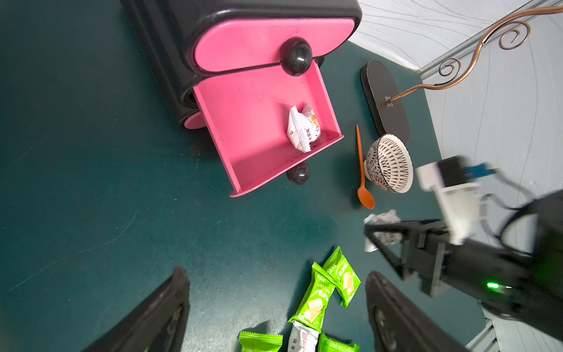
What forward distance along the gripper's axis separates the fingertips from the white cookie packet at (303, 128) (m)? 0.160 metres
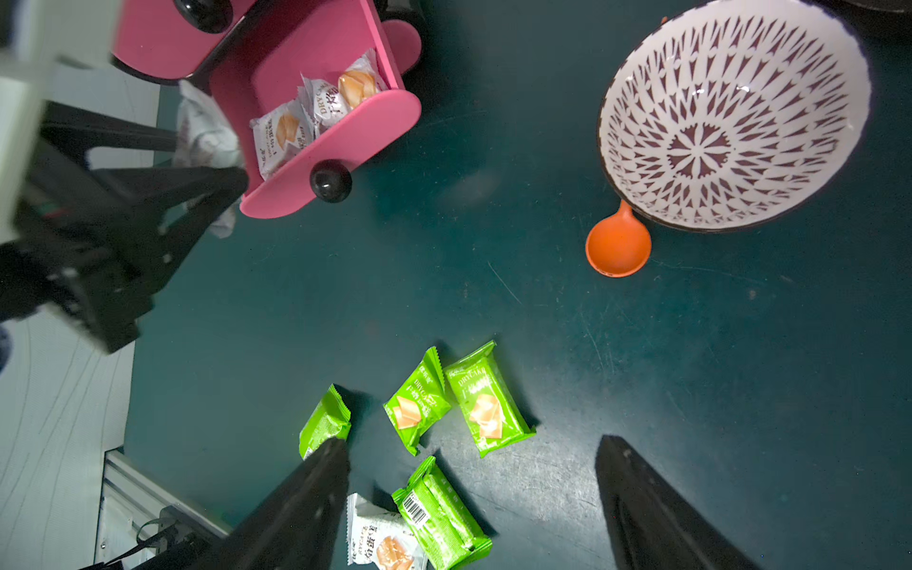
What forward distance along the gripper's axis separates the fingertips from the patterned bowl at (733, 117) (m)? 0.155 metres
